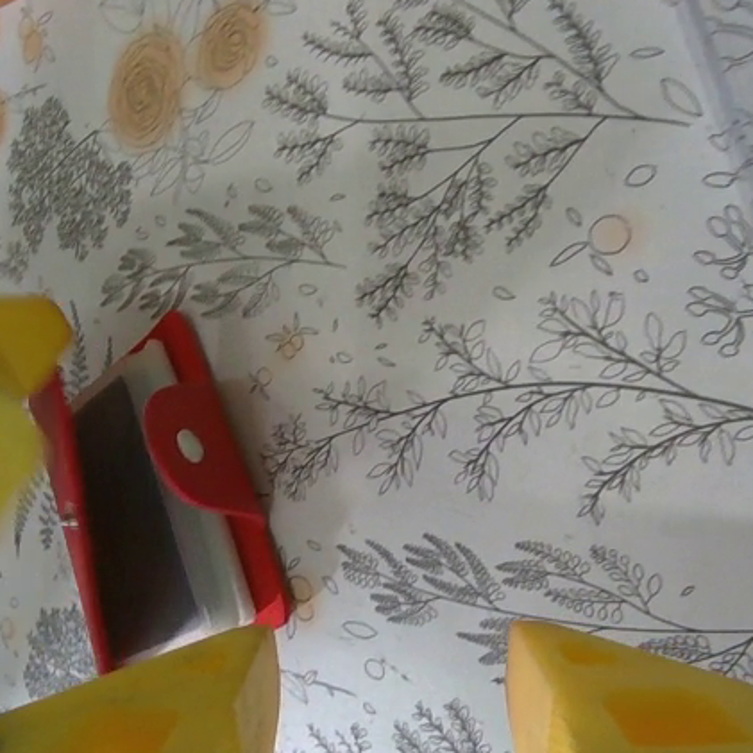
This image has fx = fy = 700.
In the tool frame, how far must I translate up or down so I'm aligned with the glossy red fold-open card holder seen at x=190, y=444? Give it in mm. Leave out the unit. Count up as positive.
-27
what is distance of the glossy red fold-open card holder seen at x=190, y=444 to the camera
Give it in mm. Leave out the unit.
200
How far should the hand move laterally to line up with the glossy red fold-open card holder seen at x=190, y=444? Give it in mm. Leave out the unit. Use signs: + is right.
-56
